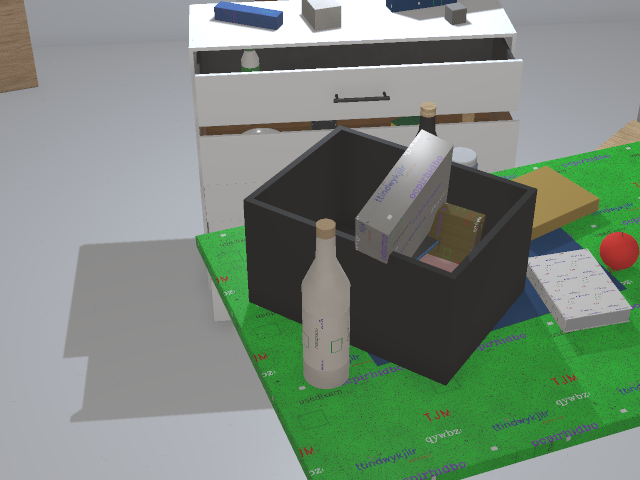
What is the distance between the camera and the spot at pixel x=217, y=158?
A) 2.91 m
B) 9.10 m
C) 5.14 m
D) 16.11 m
A) 2.91 m
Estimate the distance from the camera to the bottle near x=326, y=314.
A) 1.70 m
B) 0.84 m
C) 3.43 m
A) 1.70 m
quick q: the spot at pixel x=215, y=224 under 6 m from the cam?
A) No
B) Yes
B) Yes
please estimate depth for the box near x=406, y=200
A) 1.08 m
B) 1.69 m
B) 1.69 m
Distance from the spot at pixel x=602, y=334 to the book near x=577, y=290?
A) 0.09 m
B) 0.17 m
A) 0.09 m
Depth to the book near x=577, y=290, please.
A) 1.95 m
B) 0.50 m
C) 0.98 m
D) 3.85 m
A) 1.95 m
